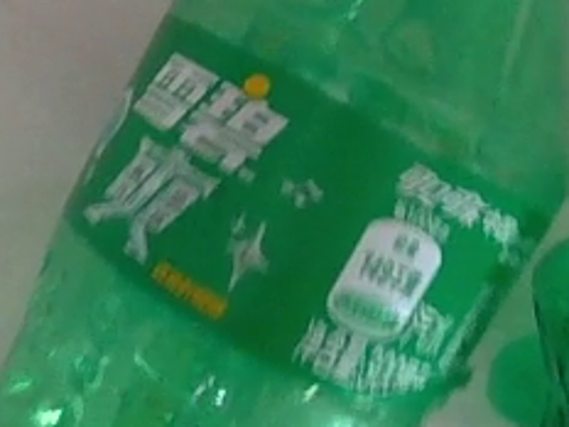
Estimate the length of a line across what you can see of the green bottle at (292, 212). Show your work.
Actual size ≈ 5.5 cm
Endpoints: (113, 115), (486, 319)
Size in pixels = √((486 - 113)² + (319 - 115)²) = 425 px
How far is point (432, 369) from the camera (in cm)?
12.1
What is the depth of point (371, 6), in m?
0.115
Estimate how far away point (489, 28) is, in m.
0.120
